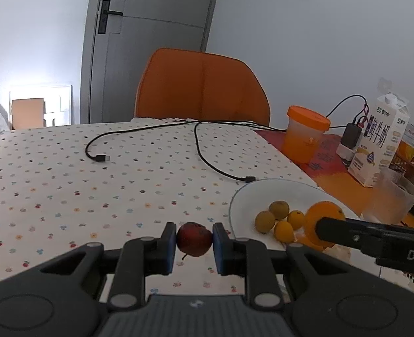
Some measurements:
What's the range from the camera to the surface at (280,270)?
Depth: 3.7in.
Could you estimate how far the surface at (257,207) is from the camera?
Approximately 12.3in.
From where this photo was taken, how far away is the small dark red round fruit at pixel (194,239)?
Roughly 5.1in from the viewpoint.
The small dark red round fruit at pixel (194,239) and the white counter at pixel (67,181): distance?
Roughly 10.2in in a straight line.
How much farther off is the white counter at pixel (67,181) than the surface at (110,244)?
About 2.8in further away.
Depth check: is the surface at (211,36) in front of the surface at (128,272) from the camera's point of view?
No.
Say the depth of the surface at (356,171).
Approximately 20.8in.
